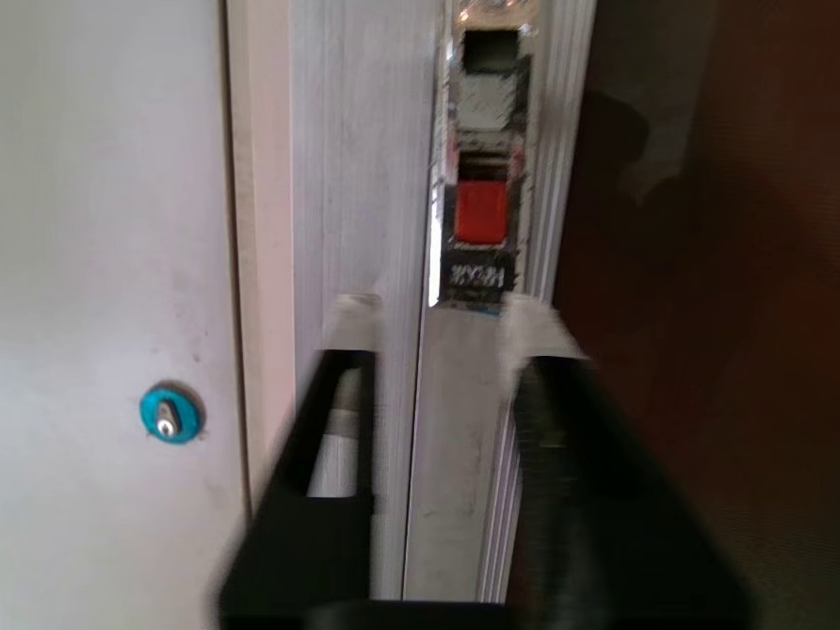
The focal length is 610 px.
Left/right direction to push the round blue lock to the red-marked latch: right.
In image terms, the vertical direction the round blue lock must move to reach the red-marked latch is up.
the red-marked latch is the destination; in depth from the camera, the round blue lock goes closer
